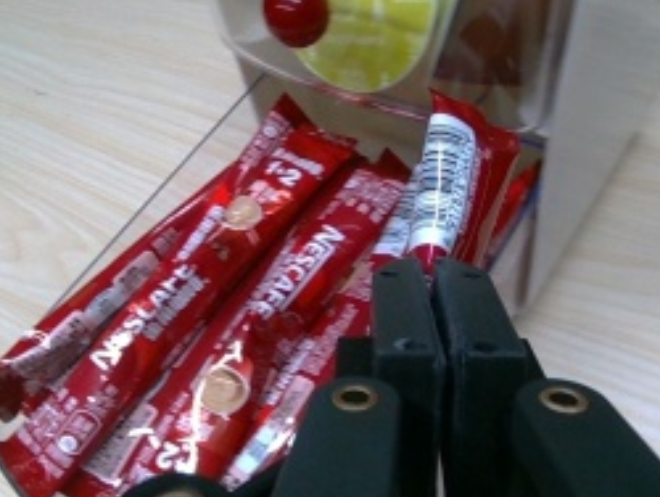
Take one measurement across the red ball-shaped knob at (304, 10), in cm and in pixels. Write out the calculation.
Physical span ≈ 1.6 cm
Opposite edges: (262, 10), (328, 10)
Span in the image = 328 - 262 = 66 px
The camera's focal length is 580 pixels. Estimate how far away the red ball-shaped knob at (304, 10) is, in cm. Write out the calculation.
Distance from the camera = focal length × physical span / span in the image = 580 × 1.6 / 66 = 14.1 cm
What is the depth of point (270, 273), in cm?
18.9
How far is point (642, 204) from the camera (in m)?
0.270
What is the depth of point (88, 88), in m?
0.393
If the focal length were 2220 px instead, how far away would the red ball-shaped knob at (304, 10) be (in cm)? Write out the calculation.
Distance from the camera = focal length × physical span / span in the image = 2220 × 1.6 / 66 = 53.8 cm
